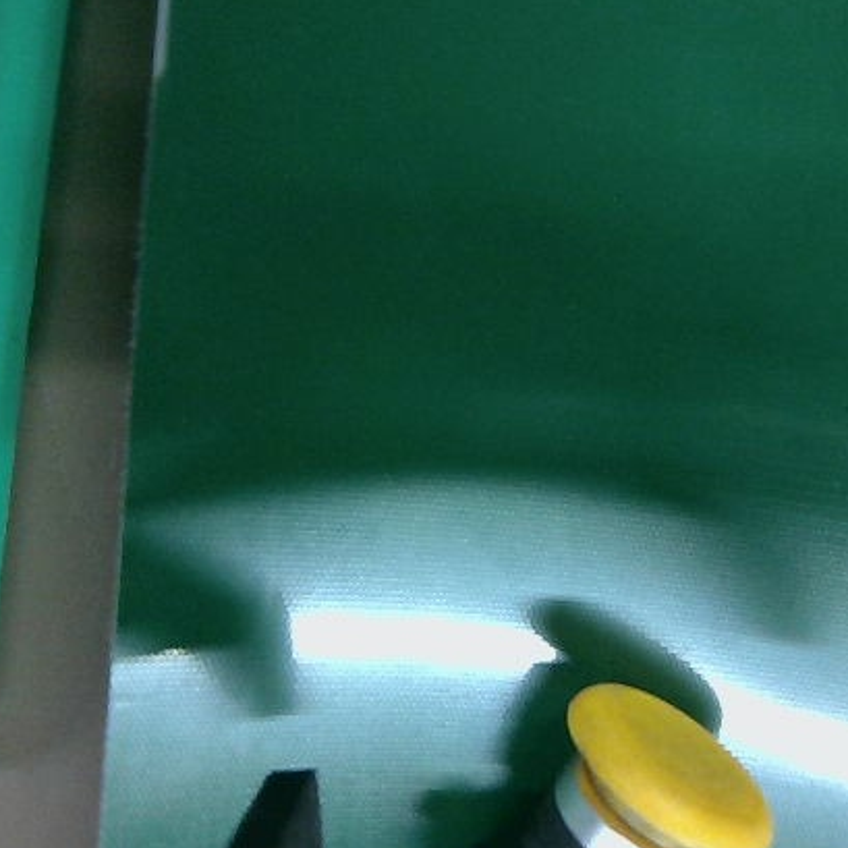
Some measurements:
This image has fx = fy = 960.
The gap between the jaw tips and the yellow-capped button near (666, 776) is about 0.010 m.
